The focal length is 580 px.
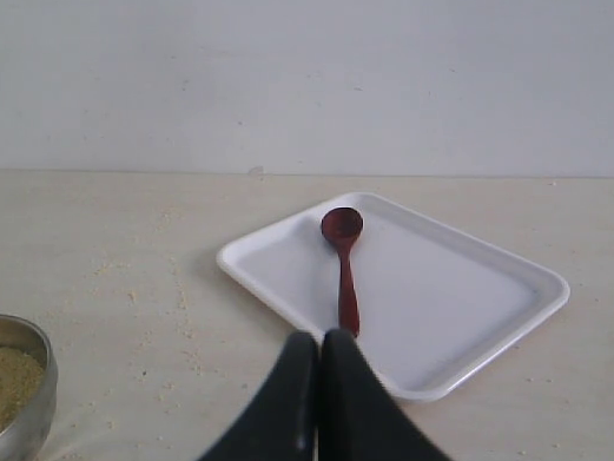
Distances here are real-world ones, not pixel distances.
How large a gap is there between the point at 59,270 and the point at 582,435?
1.499 feet

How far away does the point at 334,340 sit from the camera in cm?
11.0

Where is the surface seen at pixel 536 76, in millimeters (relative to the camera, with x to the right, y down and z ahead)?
(238, -160, 596)

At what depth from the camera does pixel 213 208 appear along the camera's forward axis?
65.1 centimetres

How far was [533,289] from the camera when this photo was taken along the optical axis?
47.0 centimetres

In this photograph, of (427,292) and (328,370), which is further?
(427,292)

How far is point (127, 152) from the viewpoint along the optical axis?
0.75 metres

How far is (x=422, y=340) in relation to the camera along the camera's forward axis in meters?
0.43

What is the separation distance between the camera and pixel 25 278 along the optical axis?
21.65 inches

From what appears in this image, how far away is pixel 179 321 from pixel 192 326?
0.043 feet

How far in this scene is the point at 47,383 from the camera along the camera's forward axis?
13.13 inches

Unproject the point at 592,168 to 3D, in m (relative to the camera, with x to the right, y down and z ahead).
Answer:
(0.315, -0.069, 0.637)

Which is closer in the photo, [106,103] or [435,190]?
[435,190]

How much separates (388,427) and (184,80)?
649 millimetres

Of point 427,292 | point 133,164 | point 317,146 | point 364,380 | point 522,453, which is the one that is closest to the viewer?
point 364,380

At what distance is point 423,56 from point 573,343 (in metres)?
0.34

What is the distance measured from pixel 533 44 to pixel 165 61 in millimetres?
401

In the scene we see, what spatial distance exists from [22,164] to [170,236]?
0.32m

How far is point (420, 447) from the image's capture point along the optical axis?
0.08 m

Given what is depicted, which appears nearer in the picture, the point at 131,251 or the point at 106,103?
the point at 131,251

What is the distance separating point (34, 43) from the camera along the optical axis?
690mm

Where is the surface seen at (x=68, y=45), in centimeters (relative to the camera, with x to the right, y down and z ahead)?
(-27.6, -21.5, 68.4)

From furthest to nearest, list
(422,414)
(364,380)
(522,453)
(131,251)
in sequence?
(131,251) → (422,414) → (522,453) → (364,380)
